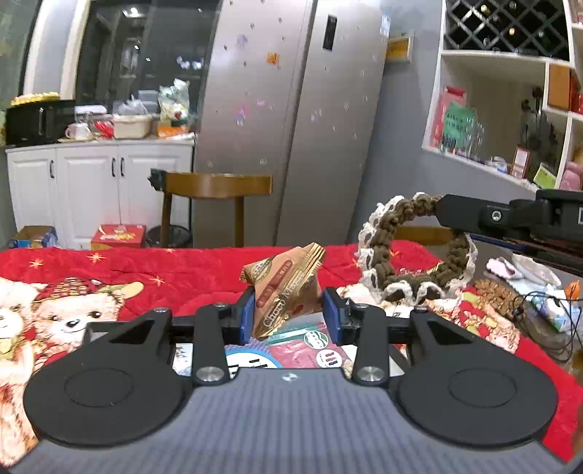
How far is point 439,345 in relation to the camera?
6.7 centimetres

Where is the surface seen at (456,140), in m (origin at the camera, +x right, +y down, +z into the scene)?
(0.759, -0.411, 1.048)

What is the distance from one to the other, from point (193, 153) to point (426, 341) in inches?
63.97

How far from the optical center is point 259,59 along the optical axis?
1074mm

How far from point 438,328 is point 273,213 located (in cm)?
138.0

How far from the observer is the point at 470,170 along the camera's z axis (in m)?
0.974

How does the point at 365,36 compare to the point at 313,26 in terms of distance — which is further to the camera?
the point at 365,36

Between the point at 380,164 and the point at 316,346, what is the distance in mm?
1373

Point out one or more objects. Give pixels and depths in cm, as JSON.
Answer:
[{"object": "grey wall", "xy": [400, 145], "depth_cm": 133.4}]

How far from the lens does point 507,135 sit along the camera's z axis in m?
0.904

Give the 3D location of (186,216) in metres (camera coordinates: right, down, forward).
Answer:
(-0.650, -0.078, 1.593)

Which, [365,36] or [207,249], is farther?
[365,36]

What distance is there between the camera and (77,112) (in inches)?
51.47

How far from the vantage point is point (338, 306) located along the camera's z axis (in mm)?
114

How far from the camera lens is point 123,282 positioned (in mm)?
343

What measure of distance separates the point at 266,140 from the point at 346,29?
754 mm

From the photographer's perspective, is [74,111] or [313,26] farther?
[74,111]

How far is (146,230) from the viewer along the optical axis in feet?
5.127
